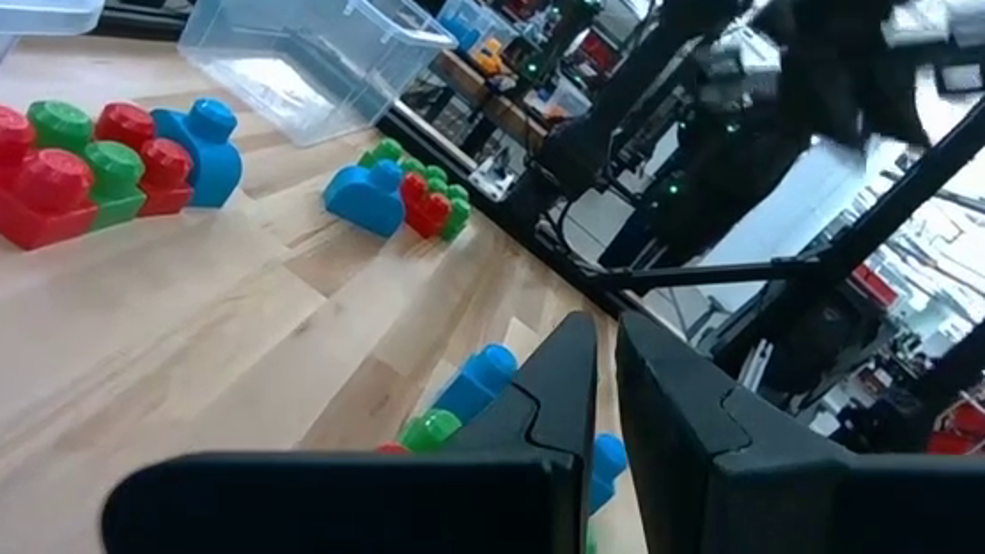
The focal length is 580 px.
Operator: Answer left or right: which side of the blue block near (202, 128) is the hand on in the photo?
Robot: right
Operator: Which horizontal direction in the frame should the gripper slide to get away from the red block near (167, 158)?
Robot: right
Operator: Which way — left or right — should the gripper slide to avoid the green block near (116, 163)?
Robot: right
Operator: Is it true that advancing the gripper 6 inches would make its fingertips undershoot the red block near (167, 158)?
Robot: yes
